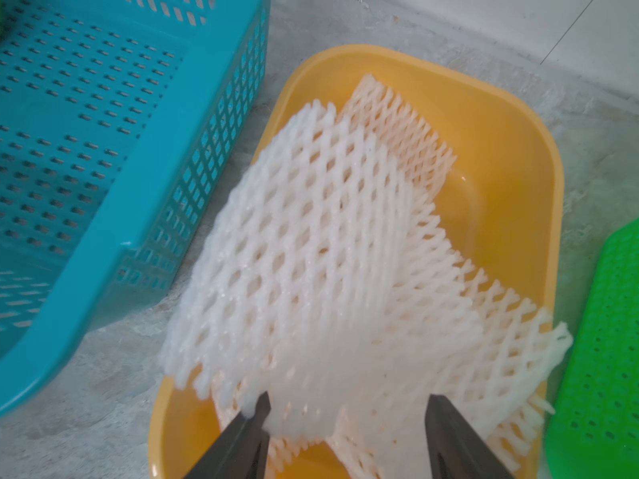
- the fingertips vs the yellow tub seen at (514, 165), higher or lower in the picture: lower
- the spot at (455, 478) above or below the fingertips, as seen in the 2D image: below
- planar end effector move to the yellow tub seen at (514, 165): right: 10.9 cm, up: 5.8 cm
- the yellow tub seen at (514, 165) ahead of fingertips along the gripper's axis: 12.1 cm
